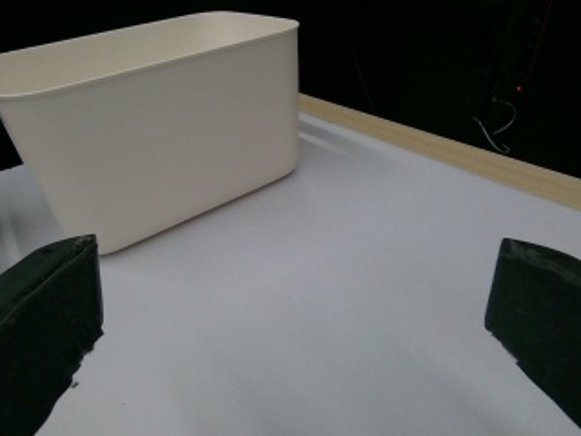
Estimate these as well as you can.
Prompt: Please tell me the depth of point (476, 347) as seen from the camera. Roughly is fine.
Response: Approximately 24 cm.

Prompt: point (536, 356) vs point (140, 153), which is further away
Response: Point (140, 153).

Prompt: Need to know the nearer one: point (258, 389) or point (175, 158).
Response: Point (258, 389).

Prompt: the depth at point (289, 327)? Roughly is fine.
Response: Approximately 26 cm.

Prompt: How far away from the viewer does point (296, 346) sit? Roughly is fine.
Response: Approximately 25 cm.

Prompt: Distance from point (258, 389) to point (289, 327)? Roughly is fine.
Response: Approximately 5 cm.

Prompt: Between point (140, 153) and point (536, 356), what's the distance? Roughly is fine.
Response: Approximately 28 cm.

